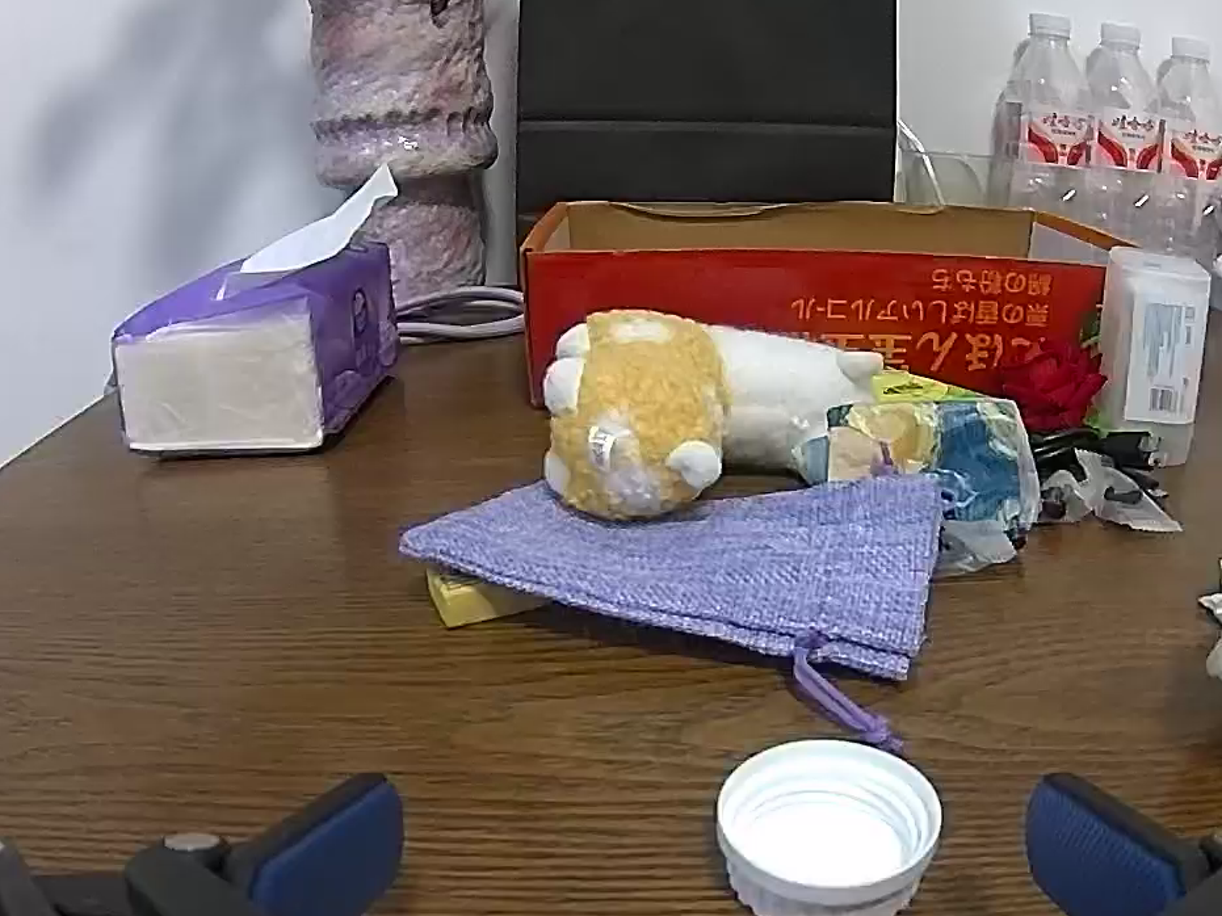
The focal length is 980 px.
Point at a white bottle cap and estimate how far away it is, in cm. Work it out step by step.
Pixel: (830, 835)
Opposite edges: (717, 838), (939, 838)
Size in pixels = 939 - 717 = 222 px
Physical size ~ 4.0 cm
Depth = focal length * physical size / size in pixels = 980 * 4.0 / 222 = 17.7 cm
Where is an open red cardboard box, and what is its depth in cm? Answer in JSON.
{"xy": [801, 298], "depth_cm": 42.0}
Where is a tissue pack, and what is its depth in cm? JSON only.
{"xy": [257, 354], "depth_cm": 36.5}
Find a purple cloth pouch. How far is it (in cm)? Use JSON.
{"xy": [709, 564], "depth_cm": 27.1}
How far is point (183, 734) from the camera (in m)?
0.214
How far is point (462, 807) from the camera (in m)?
0.197
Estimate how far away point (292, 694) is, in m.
0.232
